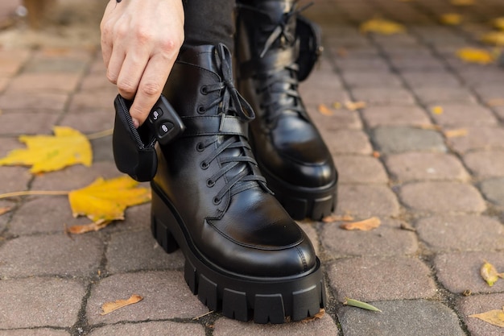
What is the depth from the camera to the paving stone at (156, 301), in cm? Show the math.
Edge pixels: (87, 318), (207, 309)
True size across the view: about 29.0 cm
Apparent size = sqrt((207 - 87)^2 + (318 - 309)^2) = 120 px
Focal length: about 580 px
Depth = focal length * true size / apparent size = 580 * 29.0 / 120 = 140.2 cm
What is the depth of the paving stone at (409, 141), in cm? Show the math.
Edge pixels: (372, 139), (443, 139)
True size across the view: about 27.9 cm
Apparent size = 443 - 372 = 71 px
Depth = focal length * true size / apparent size = 580 * 27.9 / 71 = 227.9 cm
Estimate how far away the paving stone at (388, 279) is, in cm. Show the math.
Edge pixels: (329, 280), (432, 278)
True size across the view: about 26.5 cm
Apparent size = sqrt((432 - 329)^2 + (280 - 278)^2) = 103 px
Depth = focal length * true size / apparent size = 580 * 26.5 / 103 = 149.2 cm
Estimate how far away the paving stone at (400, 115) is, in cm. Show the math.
Edge pixels: (363, 117), (426, 114)
True size across the view: about 27.1 cm
Apparent size = sqrt((426 - 363)^2 + (117 - 114)^2) = 63 px
Depth = focal length * true size / apparent size = 580 * 27.1 / 63 = 249.5 cm
